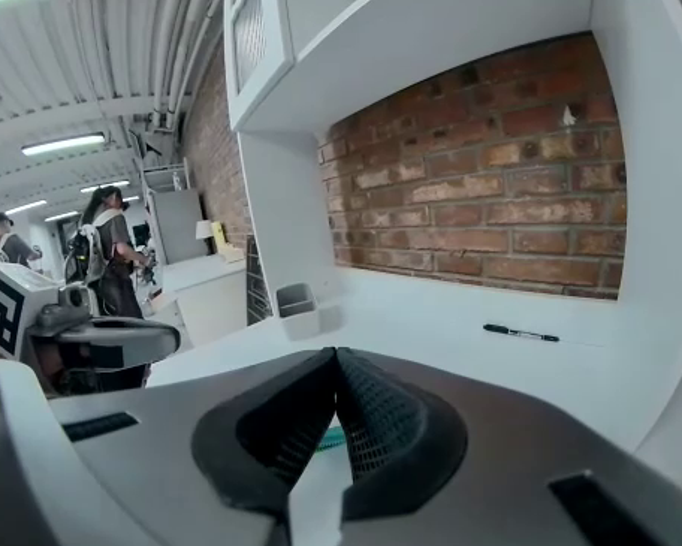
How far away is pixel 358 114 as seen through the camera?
0.55 m

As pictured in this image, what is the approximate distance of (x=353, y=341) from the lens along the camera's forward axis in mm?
462

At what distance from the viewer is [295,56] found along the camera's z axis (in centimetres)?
25.0

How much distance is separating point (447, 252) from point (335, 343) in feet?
1.10

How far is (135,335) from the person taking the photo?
15.3 cm

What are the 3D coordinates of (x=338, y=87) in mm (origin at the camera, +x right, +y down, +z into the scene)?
(-4, -355, 350)

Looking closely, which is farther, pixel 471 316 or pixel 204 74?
pixel 204 74

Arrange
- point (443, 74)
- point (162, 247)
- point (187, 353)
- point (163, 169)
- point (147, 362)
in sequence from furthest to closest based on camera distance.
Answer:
point (163, 169) > point (162, 247) > point (187, 353) > point (443, 74) > point (147, 362)

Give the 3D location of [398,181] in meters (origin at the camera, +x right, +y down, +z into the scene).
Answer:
(0.151, -0.234, 0.545)

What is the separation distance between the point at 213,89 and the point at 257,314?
1.82 m

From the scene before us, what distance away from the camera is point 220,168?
1.58m

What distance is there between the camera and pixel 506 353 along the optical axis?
330mm

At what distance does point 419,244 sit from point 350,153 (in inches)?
13.47

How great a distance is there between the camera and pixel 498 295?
1.244 feet

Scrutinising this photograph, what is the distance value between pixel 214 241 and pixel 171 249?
0.51 metres

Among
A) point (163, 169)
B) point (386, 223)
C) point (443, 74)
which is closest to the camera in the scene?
point (443, 74)

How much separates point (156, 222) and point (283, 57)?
258.8cm

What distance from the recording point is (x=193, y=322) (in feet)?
3.98

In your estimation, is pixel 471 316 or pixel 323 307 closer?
pixel 471 316

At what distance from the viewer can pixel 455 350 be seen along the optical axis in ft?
1.23

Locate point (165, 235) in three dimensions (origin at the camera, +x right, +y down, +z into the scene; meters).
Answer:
(-1.914, -0.358, 2.071)

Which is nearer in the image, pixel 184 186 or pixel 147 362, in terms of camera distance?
pixel 147 362

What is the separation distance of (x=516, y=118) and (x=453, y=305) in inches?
15.64
